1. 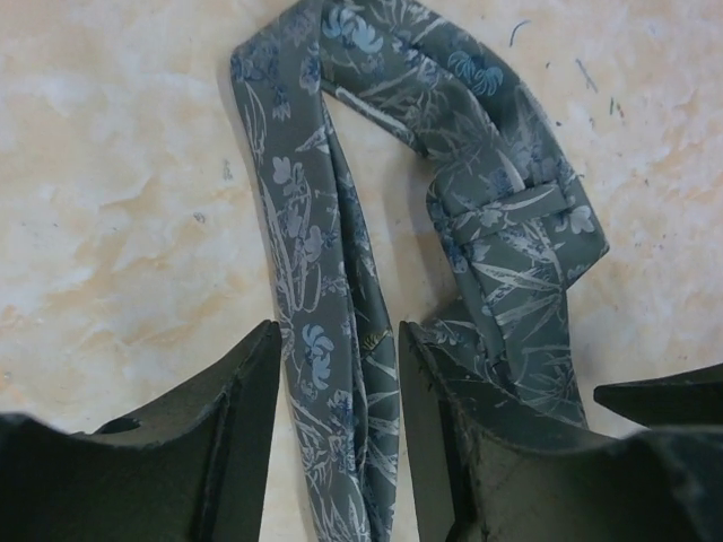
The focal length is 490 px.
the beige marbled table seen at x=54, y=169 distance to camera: 19.9 cm.
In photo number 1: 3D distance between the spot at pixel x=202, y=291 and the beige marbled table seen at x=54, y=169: 8.0 cm.
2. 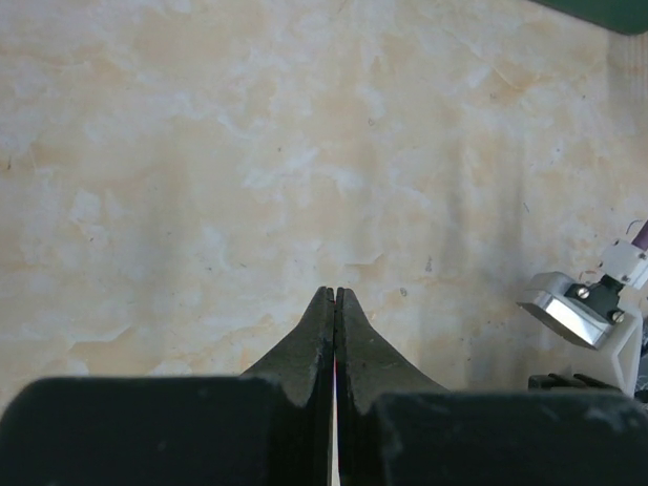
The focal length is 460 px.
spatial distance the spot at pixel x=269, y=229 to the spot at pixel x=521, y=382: 19.8 cm.
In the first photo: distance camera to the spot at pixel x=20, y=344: 19.4 cm.
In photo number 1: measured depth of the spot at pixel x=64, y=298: 20.0 cm.
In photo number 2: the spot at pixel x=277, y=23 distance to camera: 27.7 cm.
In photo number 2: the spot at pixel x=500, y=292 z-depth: 30.5 cm.
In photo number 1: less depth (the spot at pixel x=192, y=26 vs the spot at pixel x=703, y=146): The spot at pixel x=192, y=26.
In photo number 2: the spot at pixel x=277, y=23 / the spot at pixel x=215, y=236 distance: 13.7 cm.
